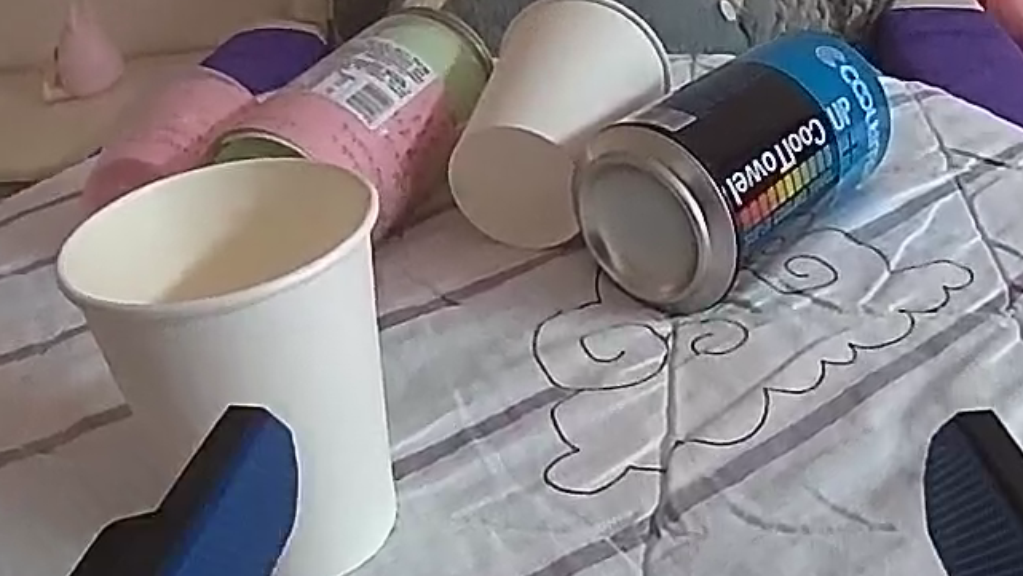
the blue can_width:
60 mm
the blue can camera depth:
290 mm
